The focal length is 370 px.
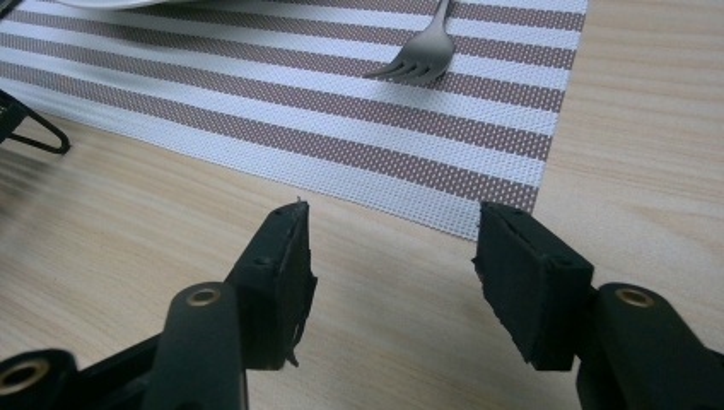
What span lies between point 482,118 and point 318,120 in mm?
68

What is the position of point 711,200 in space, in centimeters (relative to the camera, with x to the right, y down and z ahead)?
(11.1, -0.2, 11.6)

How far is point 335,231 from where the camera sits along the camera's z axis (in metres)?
0.14

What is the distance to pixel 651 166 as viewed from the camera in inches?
4.91

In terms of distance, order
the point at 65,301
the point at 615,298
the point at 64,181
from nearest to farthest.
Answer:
the point at 615,298 < the point at 65,301 < the point at 64,181

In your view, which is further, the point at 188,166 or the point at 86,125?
the point at 86,125

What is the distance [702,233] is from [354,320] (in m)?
0.11

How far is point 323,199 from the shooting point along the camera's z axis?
0.14 m

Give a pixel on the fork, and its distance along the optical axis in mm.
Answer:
[422, 52], 162 mm

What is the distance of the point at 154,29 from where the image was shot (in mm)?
220

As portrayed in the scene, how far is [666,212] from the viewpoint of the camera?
11.7 cm

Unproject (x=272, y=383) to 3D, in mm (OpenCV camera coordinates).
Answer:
(-28, 56, 117)

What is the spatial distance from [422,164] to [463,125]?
0.02 m

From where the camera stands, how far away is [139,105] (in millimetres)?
191

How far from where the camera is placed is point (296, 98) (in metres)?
0.17

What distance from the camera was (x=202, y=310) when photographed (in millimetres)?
63

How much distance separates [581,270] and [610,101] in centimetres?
10.5

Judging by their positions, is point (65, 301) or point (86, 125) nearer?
point (65, 301)
